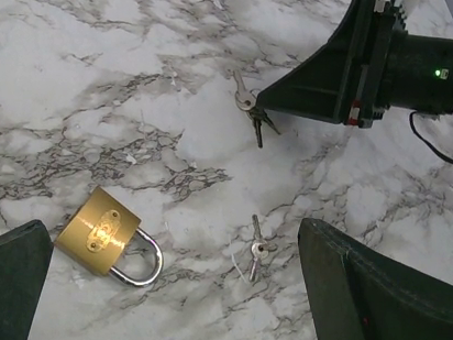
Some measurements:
[request] Moving from the lone thin key at (256, 249) to the large brass padlock at (100, 233), does the horizontal pixel coordinate increase?
A) yes
B) no
[reply] B)
[request] Does nudging the large brass padlock at (100, 233) on its left side, as the camera sees it, move it farther or closer, relative to the lone thin key at (256, 249)?
A) closer
B) farther
[reply] A)
